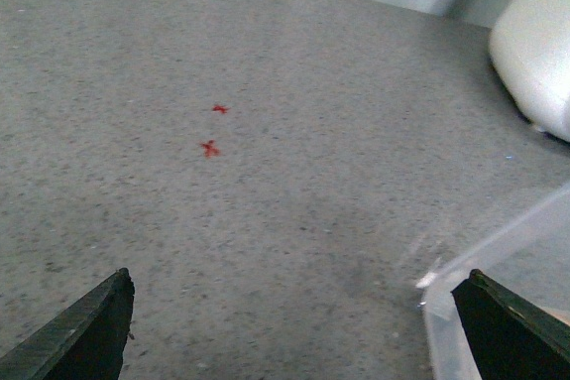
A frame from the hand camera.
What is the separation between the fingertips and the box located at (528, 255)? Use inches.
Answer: Roughly 9.7 inches.
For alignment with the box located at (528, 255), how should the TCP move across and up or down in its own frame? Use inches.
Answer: Right: 7.0 inches and down: 3.9 inches.
